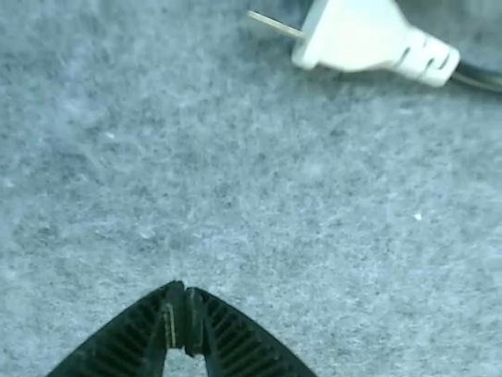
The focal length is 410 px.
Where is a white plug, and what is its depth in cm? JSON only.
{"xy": [351, 36], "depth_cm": 9.4}
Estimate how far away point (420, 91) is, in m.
0.111
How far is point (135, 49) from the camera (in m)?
0.106
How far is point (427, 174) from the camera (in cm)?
12.1
